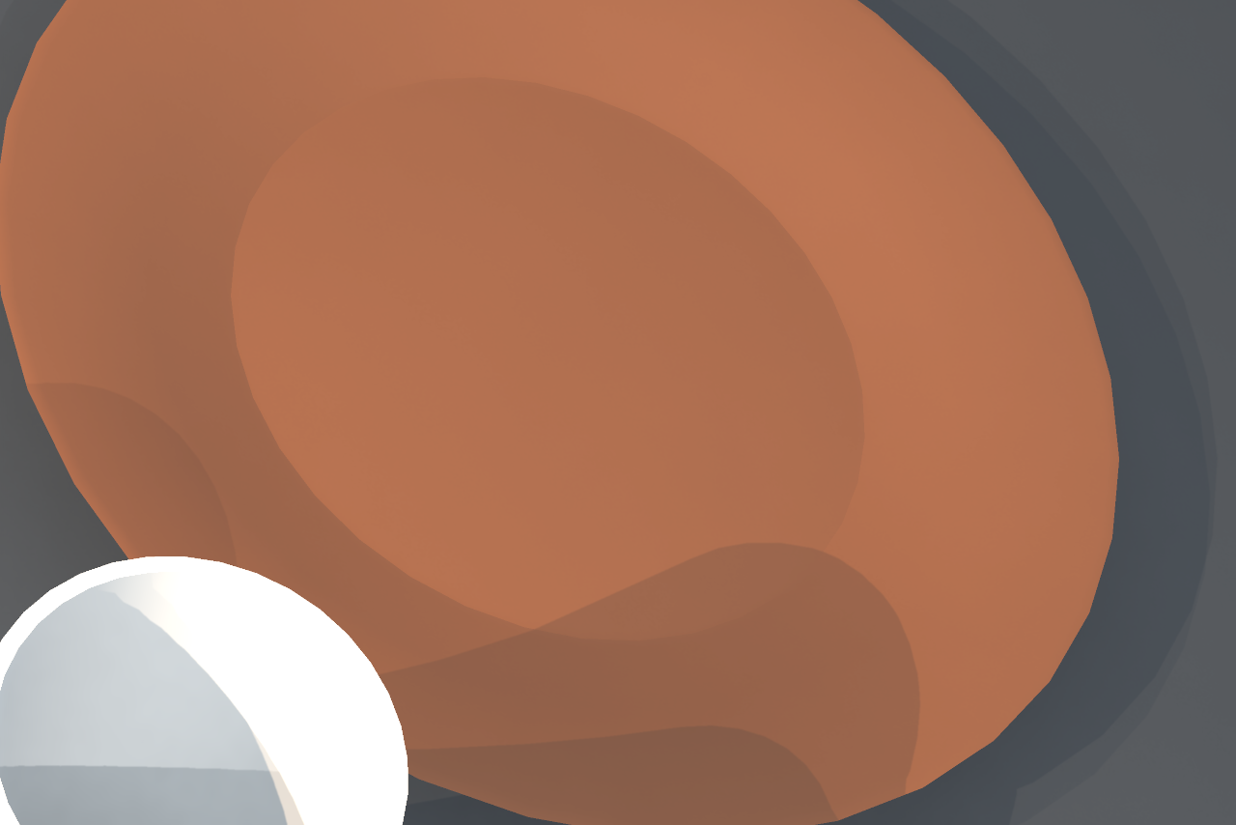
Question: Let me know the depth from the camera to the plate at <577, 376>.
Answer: 72 cm

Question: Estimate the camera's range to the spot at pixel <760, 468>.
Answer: 72 cm

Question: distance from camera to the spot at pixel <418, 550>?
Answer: 68 cm

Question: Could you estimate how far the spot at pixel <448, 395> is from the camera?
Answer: 70 cm

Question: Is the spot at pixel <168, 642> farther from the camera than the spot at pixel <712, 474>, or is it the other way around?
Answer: the spot at pixel <712, 474>

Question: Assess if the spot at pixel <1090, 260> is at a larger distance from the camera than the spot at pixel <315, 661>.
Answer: yes

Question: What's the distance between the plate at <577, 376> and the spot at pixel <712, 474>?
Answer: 4 cm

